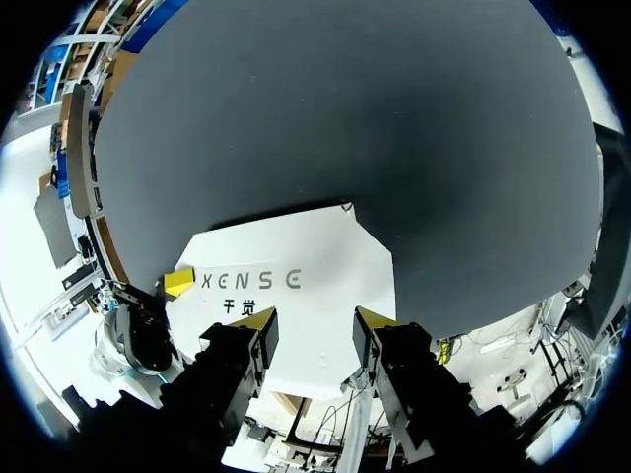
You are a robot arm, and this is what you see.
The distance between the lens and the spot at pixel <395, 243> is 20 cm.
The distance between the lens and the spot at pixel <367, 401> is 76 cm.
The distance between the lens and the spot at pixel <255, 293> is 17 cm.
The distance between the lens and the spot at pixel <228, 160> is 22 cm.
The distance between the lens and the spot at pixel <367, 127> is 17 cm.
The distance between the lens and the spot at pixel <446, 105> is 14 cm.
